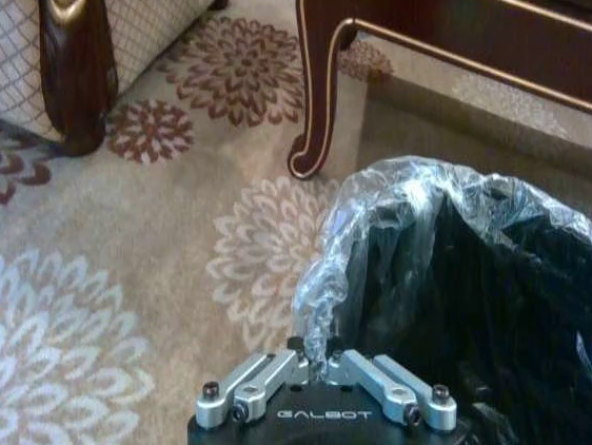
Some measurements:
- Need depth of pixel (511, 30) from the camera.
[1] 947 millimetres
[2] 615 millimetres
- 2
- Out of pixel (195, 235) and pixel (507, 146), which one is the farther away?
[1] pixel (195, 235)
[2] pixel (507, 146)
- 2
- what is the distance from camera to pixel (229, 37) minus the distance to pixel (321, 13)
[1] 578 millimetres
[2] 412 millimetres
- 1
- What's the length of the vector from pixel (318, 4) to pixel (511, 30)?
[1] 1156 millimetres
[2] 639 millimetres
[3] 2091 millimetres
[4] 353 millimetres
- 4
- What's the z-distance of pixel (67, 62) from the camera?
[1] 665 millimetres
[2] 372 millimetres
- 1
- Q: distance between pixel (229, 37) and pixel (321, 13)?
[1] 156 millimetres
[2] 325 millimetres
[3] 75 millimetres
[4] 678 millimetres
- 4
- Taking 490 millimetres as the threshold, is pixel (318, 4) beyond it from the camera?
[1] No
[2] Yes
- 2
